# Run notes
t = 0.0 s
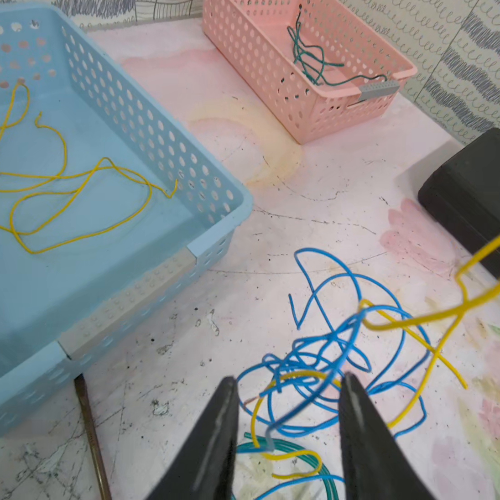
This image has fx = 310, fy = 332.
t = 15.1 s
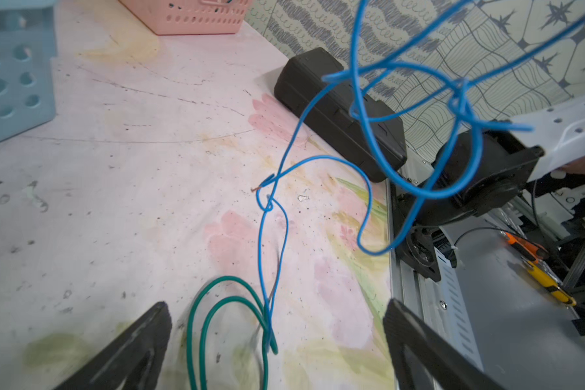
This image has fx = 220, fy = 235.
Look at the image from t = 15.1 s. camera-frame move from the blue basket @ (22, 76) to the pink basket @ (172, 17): 0.006 metres to the right, 0.150 metres up and 0.161 metres forward
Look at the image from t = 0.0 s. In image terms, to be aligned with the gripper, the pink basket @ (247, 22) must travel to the right.
